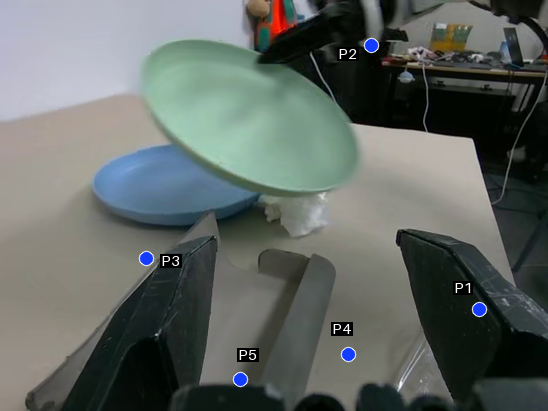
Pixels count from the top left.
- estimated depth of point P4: 198 mm.
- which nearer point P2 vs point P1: Point P1.
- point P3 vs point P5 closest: Point P5.
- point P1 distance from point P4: 150 mm.
